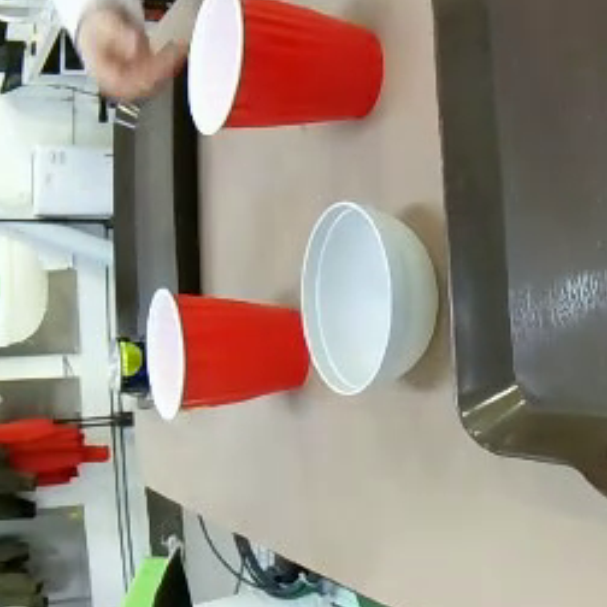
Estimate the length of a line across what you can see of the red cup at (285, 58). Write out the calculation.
True span ≈ 7.6 cm
Endpoints: (285, 3), (285, 124)
Apparent span = 124 - 3 = 121 px
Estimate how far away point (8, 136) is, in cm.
390.1
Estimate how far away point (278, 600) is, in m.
1.027
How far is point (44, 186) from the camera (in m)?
3.950
